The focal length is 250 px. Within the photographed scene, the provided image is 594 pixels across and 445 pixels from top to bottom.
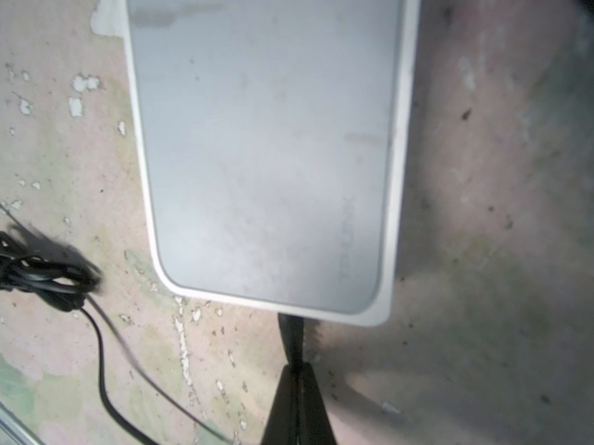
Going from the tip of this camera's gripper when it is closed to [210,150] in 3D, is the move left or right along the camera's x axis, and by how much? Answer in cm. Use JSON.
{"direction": "left", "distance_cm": 2.2}

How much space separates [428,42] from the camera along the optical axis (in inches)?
2.61

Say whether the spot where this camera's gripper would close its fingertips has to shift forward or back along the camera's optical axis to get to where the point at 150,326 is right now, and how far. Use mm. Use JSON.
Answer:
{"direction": "forward", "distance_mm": 22}

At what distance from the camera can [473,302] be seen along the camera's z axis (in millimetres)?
74

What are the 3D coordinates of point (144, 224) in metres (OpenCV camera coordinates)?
(-0.063, 0.001, 0.103)

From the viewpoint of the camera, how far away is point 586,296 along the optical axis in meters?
0.066

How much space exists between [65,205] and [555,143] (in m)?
0.178

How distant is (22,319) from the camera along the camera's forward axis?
14.3cm

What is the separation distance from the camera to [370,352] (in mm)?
86

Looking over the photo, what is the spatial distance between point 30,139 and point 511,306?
0.194 meters

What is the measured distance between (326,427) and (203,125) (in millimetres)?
82

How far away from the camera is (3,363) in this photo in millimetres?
159

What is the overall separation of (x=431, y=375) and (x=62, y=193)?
166mm

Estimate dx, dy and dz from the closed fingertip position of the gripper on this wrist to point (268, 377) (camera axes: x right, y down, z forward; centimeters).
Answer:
(-1.0, 0.5, 0.8)

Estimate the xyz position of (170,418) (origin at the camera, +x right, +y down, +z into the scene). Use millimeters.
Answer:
(-64, 93, 122)

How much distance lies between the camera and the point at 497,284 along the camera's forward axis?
7.2cm

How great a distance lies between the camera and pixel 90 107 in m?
0.100

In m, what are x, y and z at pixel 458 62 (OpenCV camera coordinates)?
(0.041, -0.038, 0.065)

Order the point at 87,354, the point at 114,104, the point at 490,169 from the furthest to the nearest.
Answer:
the point at 87,354 → the point at 114,104 → the point at 490,169

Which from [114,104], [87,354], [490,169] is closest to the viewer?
[490,169]

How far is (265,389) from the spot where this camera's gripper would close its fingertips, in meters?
0.018

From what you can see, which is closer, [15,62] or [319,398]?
[319,398]

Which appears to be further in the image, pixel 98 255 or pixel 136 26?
pixel 98 255

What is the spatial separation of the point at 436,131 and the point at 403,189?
0.054ft

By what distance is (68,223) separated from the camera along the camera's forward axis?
4.58 inches

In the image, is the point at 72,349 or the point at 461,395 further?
the point at 72,349

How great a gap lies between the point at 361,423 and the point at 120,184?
5.11 inches
